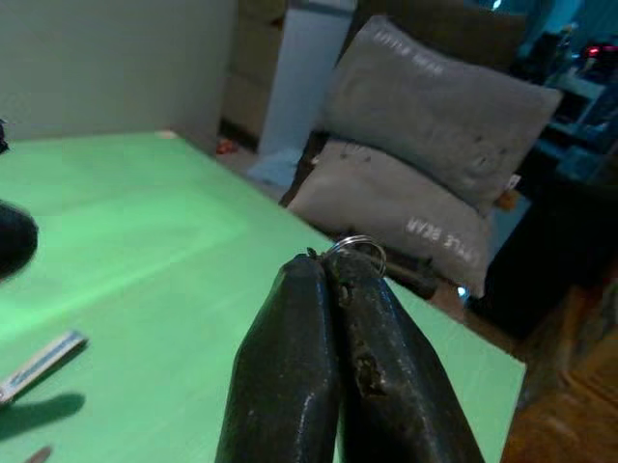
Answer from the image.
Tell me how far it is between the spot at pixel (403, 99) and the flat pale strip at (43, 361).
About 71.7 cm.
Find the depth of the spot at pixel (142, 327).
About 32.0 cm.
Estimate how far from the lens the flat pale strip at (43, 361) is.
About 26.3 cm.
